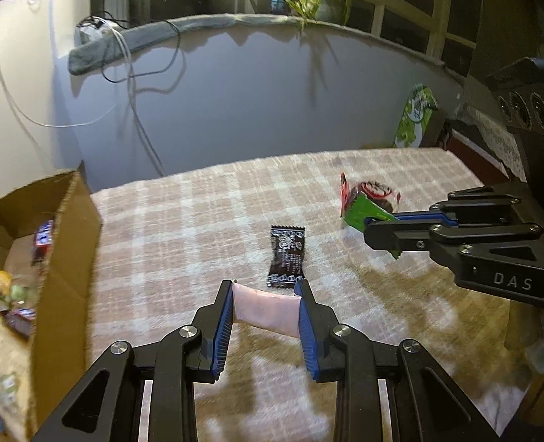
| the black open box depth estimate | black open box not found |
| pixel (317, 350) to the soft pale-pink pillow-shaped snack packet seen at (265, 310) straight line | 1.4 inches |
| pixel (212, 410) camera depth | 4.0 inches |
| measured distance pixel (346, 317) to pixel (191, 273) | 4.7 inches |
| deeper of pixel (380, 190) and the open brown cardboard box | pixel (380, 190) |
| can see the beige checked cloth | 0 |
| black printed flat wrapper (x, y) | (286, 257) |
